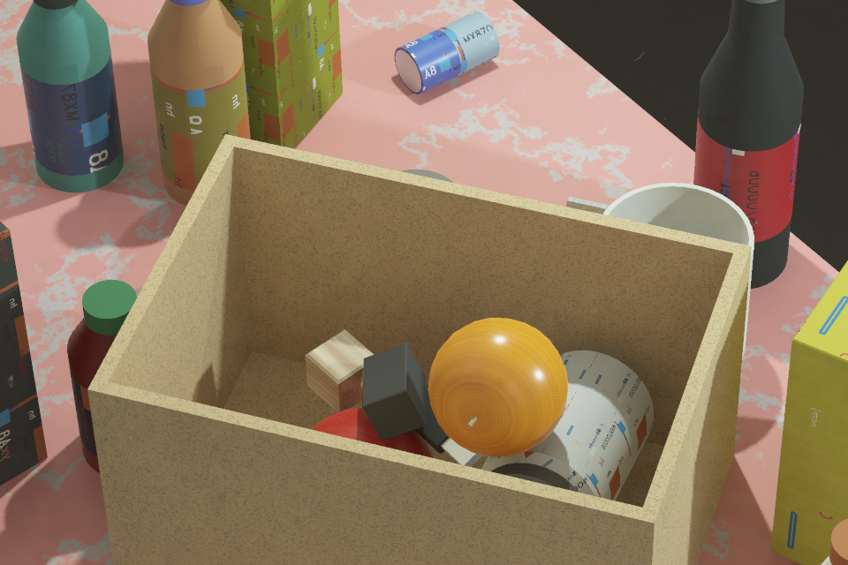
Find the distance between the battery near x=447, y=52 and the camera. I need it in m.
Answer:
1.93 metres
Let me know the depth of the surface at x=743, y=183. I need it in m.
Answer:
1.75 metres
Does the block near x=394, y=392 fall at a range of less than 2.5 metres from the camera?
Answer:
yep
